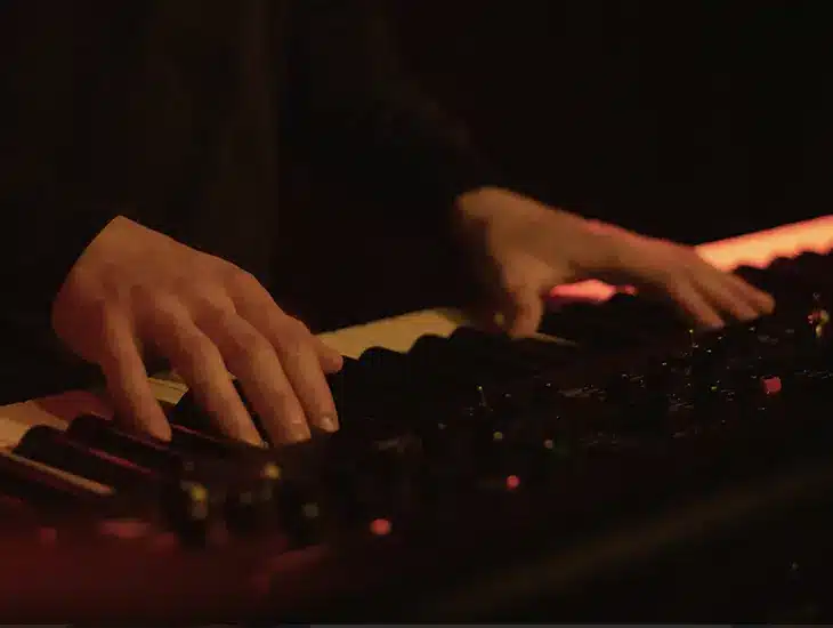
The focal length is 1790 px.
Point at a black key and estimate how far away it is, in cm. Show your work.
Position in the image: (510, 353)
Edges: (449, 343), (573, 359)
Apparent size = sqrt((573 - 449)^2 + (359 - 343)^2) = 125 px
True size ≈ 8.3 cm
Depth = focal length * true size / apparent size = 1790 * 8.3 / 125 = 118.9 cm
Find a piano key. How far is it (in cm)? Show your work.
Position in the image: (85, 460)
Edges: (22, 440), (158, 485)
Apparent size = sqrt((158 - 22)^2 + (485 - 440)^2) = 143 px
True size ≈ 7.7 cm
Depth = focal length * true size / apparent size = 1790 * 7.7 / 143 = 96.4 cm
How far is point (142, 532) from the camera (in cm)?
83.5
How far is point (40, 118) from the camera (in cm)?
151.1
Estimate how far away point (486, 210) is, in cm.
150.8
